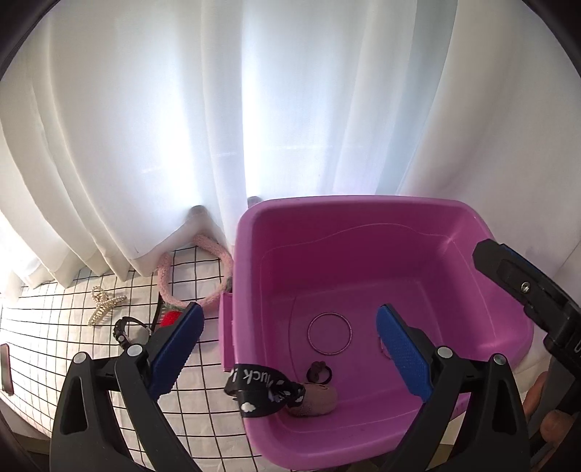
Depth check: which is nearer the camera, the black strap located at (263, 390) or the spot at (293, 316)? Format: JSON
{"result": "black strap located at (263, 390)"}
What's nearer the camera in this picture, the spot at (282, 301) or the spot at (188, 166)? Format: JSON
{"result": "spot at (188, 166)"}
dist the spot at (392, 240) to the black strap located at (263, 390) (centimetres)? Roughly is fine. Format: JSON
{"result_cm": 27}
